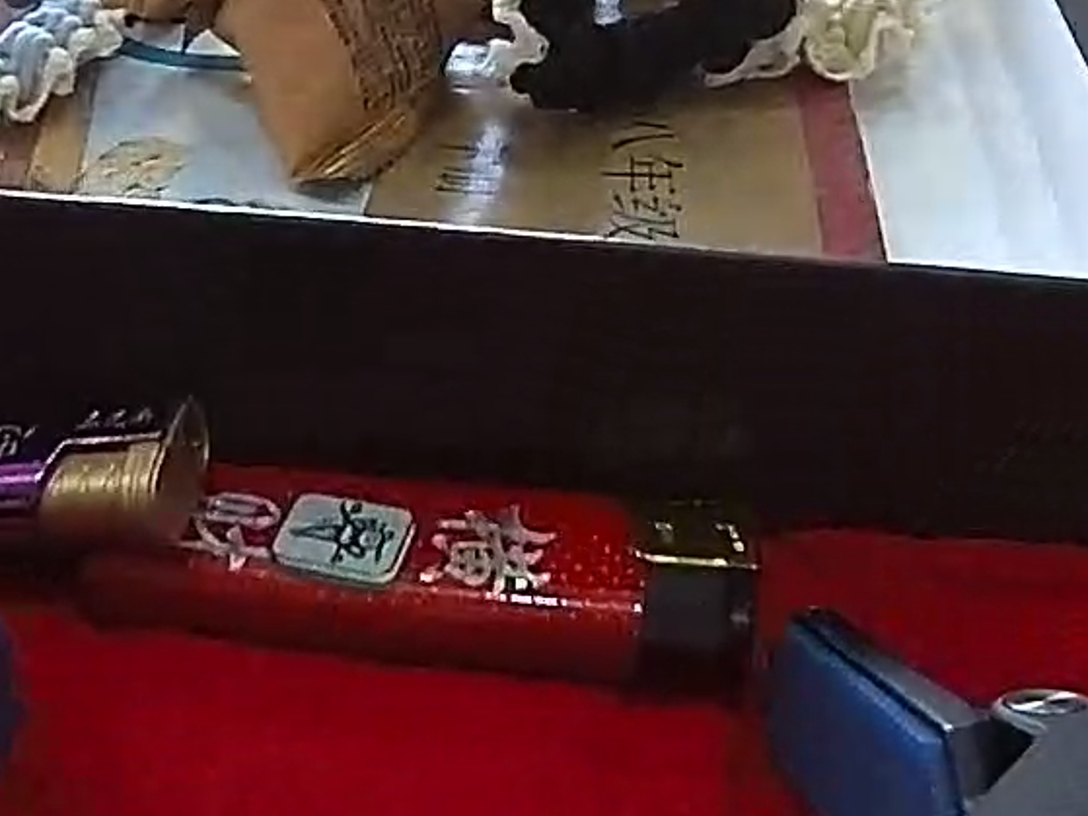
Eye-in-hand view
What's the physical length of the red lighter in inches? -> ~2.7 inches
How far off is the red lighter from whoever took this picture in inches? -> ~6.5 inches
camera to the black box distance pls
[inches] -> ~6.2 inches
